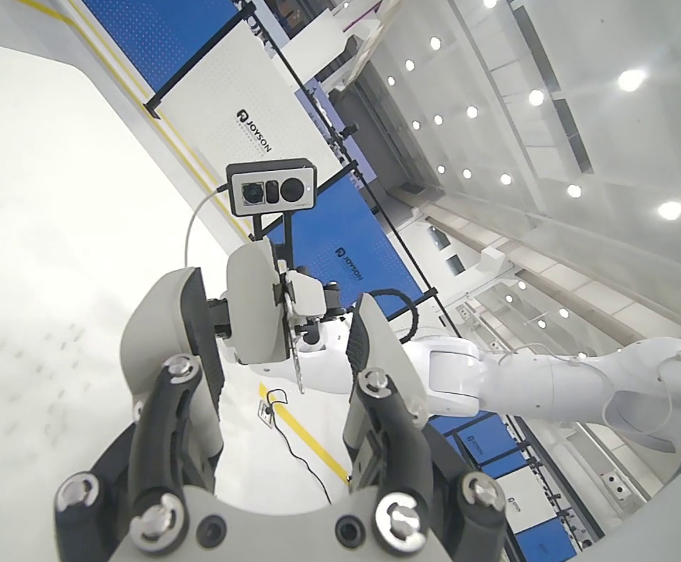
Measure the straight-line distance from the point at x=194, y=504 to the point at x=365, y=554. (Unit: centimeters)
3.2cm
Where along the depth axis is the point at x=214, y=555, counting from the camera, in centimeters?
4.9cm
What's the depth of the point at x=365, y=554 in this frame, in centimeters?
5.4cm
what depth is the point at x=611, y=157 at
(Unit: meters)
7.538m
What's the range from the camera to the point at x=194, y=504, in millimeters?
55mm
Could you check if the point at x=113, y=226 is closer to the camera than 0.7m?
yes
